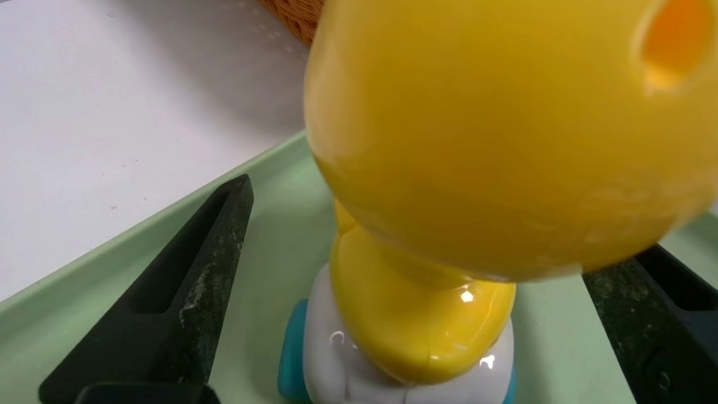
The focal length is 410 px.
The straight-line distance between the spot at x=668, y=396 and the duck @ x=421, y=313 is 0.05 m.
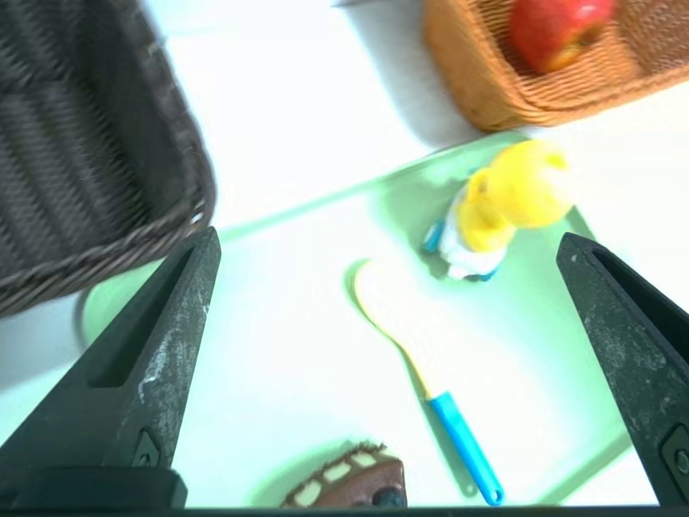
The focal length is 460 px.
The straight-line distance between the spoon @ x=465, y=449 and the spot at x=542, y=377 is 0.09 m.
